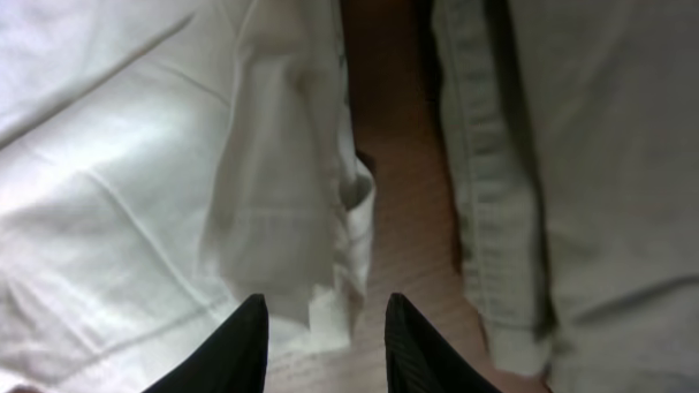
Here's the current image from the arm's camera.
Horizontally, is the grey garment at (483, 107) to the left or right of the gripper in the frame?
Right.
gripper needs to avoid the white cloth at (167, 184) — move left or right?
Right.
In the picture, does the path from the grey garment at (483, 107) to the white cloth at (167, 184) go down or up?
Down.
